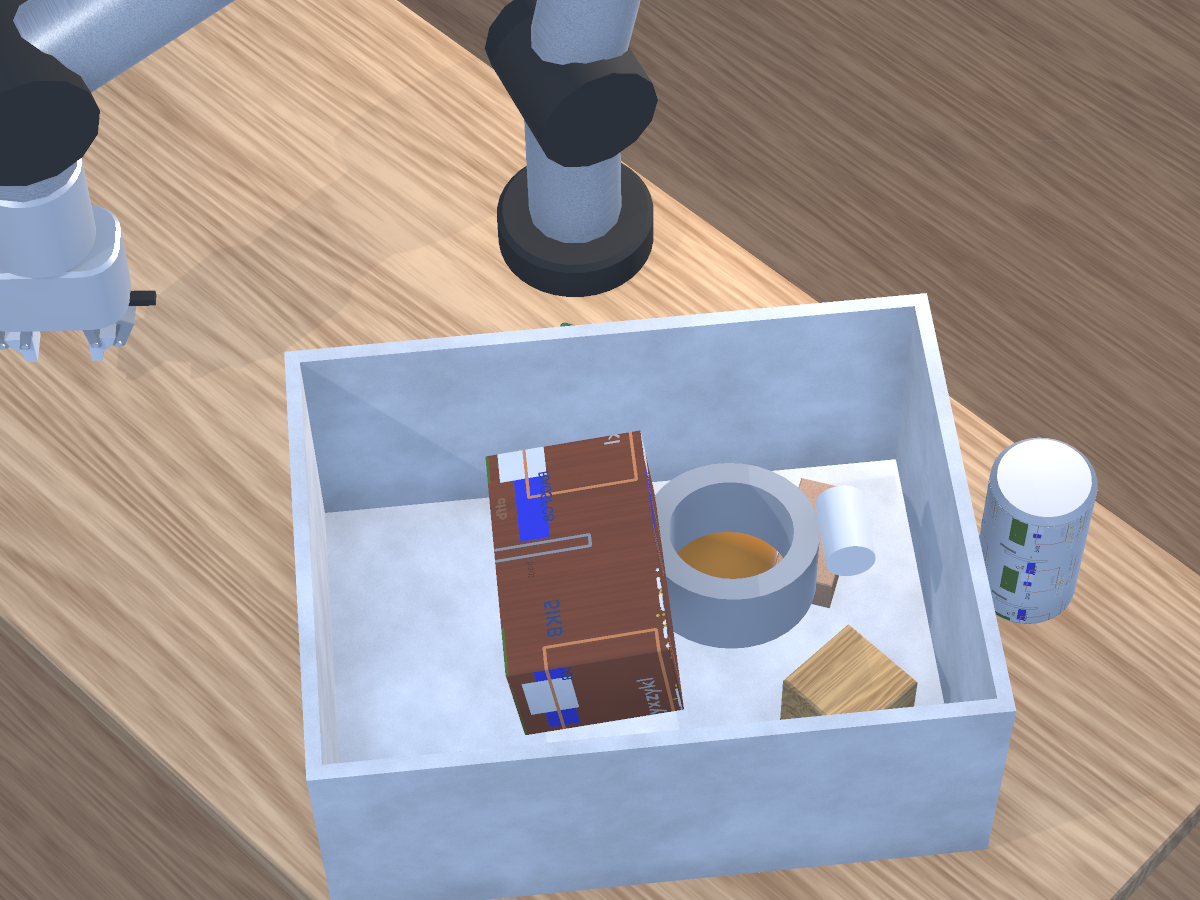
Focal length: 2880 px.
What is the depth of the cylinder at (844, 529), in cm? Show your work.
Actual size ≈ 5.5 cm
Edge pixels: (836, 486), (853, 574)
Apparent size = √((853 − 836)² + (574 − 486)²) = 90 px
Depth = focal length × actual size / apparent size = 2880 × 5.5 / 90 = 176.0 cm
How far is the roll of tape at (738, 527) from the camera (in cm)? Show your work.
Actual size ≈ 11.6 cm
Edge pixels: (730, 463), (755, 645)
Apparent size = √((755 − 730)² + (645 − 463)²) = 184 px
Depth = focal length × actual size / apparent size = 2880 × 11.6 / 184 = 181.6 cm
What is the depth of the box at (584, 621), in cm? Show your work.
Actual size ≈ 16.9 cm
Edge pixels: (561, 444), (598, 722)
Apparent size = √((598 − 561)² + (722 − 444)²) = 280 px
Depth = focal length × actual size / apparent size = 2880 × 16.9 / 280 = 173.8 cm
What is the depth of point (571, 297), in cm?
201.2
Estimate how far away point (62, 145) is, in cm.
168.0
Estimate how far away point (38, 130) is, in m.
1.662
